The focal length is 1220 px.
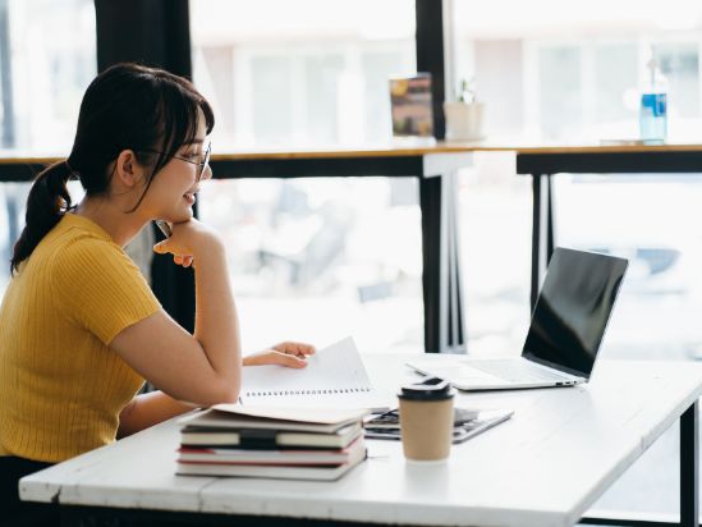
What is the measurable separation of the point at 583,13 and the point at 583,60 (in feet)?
0.46

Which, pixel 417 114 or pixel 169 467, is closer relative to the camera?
pixel 169 467

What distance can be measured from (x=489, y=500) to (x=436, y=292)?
2.14m

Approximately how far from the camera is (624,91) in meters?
3.61

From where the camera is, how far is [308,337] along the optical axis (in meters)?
4.01

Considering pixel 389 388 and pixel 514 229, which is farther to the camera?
pixel 514 229

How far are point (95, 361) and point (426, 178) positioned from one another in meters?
1.87

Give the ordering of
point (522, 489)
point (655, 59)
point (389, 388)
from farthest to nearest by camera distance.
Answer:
point (655, 59) → point (389, 388) → point (522, 489)

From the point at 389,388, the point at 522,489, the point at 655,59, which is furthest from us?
the point at 655,59

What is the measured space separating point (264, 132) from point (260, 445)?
2571mm

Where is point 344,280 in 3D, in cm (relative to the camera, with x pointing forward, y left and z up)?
(392, 2, -6)

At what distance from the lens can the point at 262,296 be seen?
402 centimetres

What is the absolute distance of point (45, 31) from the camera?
4.21 metres

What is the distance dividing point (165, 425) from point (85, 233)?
33cm

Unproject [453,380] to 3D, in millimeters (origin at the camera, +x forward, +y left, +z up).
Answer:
(2144, -180, -205)

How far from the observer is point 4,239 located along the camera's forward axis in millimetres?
4399

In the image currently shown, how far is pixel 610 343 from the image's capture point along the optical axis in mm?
3607

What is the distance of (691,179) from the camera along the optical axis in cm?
346

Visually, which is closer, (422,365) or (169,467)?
(169,467)

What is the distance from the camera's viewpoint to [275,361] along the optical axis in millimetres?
2173

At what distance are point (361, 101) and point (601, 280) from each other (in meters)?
1.88

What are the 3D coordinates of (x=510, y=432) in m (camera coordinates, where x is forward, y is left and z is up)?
(1.79, -0.23, -0.25)

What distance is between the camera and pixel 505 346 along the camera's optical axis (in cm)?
375
